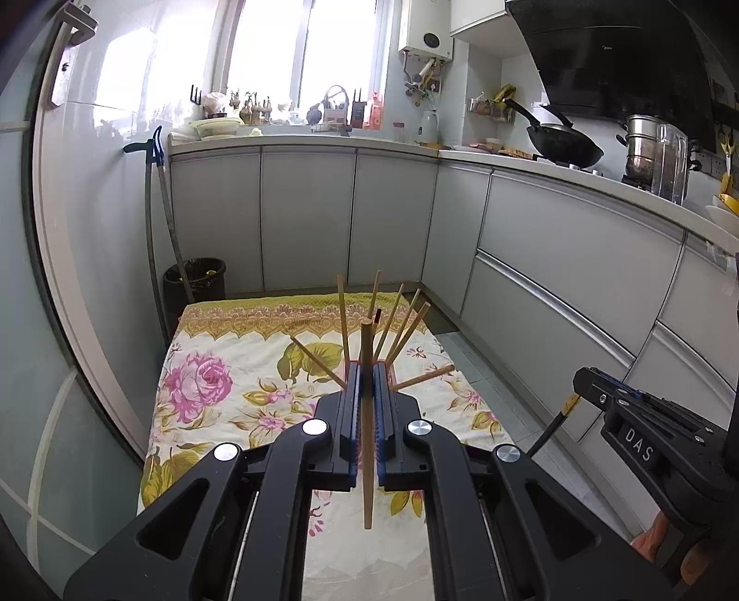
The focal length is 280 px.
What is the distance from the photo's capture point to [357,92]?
1.455m

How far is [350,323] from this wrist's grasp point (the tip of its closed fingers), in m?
0.551

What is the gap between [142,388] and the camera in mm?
622

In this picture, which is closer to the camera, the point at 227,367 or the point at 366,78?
the point at 227,367

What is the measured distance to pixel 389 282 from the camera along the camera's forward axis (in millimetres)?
1475

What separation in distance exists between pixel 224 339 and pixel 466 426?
515mm

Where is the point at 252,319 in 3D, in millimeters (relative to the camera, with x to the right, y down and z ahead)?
(-276, 41, 633)

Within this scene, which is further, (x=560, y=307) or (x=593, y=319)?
(x=560, y=307)

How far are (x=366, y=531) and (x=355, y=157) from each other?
1229 mm

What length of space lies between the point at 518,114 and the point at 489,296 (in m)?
1.182

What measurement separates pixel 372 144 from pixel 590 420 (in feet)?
4.211

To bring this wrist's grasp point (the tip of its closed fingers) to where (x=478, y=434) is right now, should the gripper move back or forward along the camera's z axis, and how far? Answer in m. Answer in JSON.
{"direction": "forward", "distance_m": 0.282}

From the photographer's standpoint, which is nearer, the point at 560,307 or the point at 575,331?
the point at 575,331

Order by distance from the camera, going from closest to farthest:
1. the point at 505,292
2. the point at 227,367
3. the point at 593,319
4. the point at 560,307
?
the point at 227,367 → the point at 593,319 → the point at 560,307 → the point at 505,292

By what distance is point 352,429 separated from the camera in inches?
3.38

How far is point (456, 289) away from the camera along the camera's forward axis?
3.998 feet

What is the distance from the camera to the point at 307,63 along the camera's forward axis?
4.316 feet

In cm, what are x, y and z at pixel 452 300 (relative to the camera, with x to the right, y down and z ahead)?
(37.6, -0.7, 125.2)

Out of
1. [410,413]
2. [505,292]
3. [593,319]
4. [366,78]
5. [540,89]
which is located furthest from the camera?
[366,78]

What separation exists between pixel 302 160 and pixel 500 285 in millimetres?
911

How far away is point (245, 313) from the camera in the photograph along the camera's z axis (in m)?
0.649

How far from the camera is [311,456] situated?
0.072m

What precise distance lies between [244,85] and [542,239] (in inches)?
71.90

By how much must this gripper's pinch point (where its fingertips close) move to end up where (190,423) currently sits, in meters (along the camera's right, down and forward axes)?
(-0.292, 0.164, 0.237)

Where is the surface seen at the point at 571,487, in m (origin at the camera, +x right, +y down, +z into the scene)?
(0.598, 0.549, 0.545)

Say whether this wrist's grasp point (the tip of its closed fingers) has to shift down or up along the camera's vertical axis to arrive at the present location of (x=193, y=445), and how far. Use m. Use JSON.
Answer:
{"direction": "down", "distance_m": 0.184}

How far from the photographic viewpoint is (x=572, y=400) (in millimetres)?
155
